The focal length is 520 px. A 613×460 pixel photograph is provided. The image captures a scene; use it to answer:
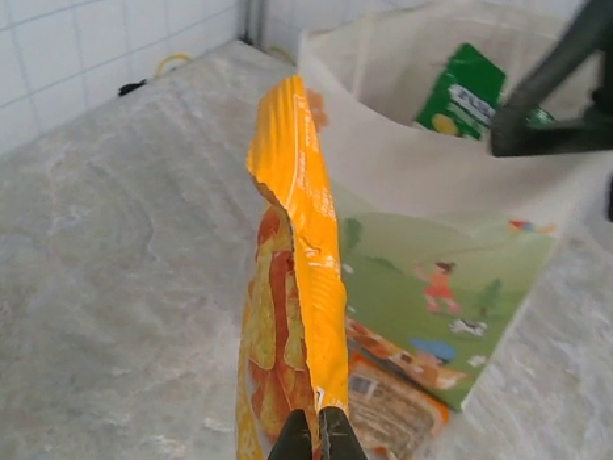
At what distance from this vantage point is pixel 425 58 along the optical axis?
1.241ft

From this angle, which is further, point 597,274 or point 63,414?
point 597,274

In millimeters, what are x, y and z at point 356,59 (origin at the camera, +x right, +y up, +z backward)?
(34, 115, -355)

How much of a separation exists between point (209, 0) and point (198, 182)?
33.6 centimetres

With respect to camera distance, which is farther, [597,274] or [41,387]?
[597,274]

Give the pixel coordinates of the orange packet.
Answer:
[292,271]

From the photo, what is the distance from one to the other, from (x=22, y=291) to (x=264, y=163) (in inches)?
16.90

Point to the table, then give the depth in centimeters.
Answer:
[62, 335], 43.1 centimeters

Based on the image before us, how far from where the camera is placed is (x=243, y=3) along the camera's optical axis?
83.1 centimetres

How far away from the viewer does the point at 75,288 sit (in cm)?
46.5

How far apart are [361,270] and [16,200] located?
384 mm

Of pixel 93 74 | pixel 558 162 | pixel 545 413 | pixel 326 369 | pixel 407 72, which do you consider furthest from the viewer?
pixel 93 74

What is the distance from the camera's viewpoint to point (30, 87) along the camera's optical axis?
590mm

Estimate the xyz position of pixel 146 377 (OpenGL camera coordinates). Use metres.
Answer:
(-0.131, -0.121, -0.415)

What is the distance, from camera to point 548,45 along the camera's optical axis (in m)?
0.373

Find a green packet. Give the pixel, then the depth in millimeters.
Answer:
(462,93), 345 millimeters

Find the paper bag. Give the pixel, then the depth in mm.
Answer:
[415, 184], 275 mm

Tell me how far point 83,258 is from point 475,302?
1.184 ft

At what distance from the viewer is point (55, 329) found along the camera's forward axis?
17.10 inches

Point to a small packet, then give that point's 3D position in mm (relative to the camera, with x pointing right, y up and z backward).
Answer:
(390, 409), at (67, -143, -403)

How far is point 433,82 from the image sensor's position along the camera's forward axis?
38.6 centimetres

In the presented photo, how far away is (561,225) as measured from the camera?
291mm
